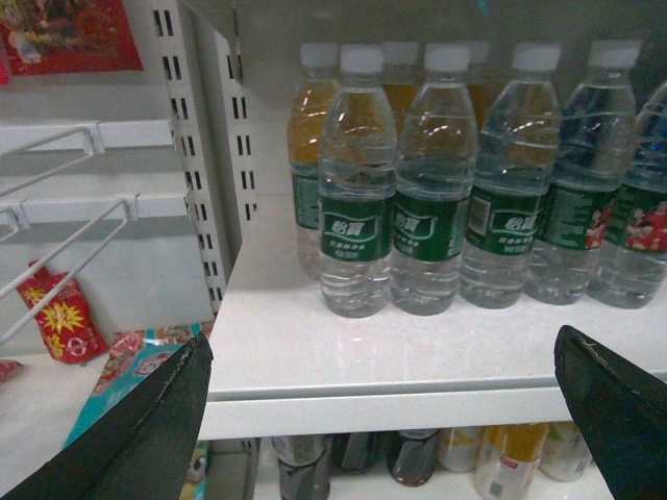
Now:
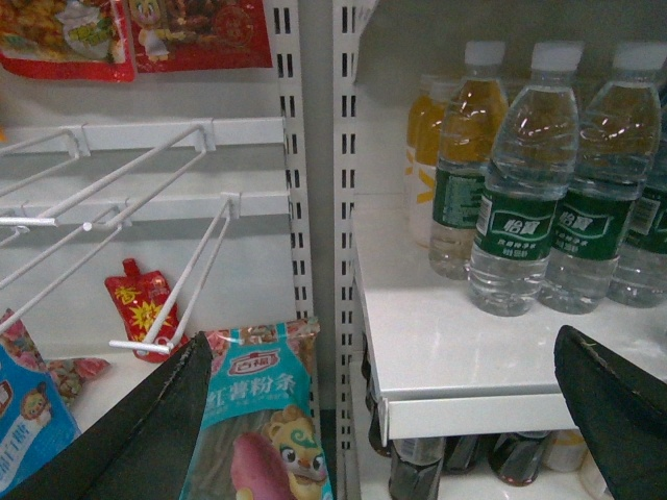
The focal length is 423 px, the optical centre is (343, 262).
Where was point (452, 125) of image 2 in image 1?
[295, 127]
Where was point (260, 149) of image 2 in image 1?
[153, 151]
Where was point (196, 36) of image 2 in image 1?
[62, 39]
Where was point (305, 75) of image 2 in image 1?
[195, 77]
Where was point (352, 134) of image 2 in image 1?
[247, 136]
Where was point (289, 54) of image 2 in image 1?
[175, 57]
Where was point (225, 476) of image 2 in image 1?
hidden
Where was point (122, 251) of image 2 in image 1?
[29, 253]
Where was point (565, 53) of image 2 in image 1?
[368, 55]
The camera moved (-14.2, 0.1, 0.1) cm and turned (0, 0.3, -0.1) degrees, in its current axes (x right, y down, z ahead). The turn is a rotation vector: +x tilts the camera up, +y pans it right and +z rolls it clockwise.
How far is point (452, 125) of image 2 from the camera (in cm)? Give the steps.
Same point in image 1: (295, 127)
Lens distortion: small
Corrected for the turn = (295, 127) rotated by (0, -0.3, 0.1) degrees = (293, 127)
Shift in x = 293 - 452 = -159 px
Pixels from centre = 293 - 343 = -50 px
Depth = (focal length × move right - pixels from centre × move ahead) / shift = (423 × (-14.2) - (-50) × 0.1) / (-159) = (-6006.6 - (-5)) / (-159) = -6001.6 / (-159) = 37.7 cm
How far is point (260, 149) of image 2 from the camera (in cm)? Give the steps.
Same point in image 1: (153, 151)
Lens distortion: small
Corrected for the turn = (153, 151) rotated by (0, -0.3, 0.1) degrees = (151, 150)
Shift in x = 151 - 260 = -109 px
Pixels from centre = 151 - 343 = -192 px
Depth = (focal length × move right - pixels from centre × move ahead) / shift = (423 × (-14.2) - (-192) × 0.1) / (-109) = (-6006.6 - (-19.2)) / (-109) = -5987.4 / (-109) = 54.9 cm
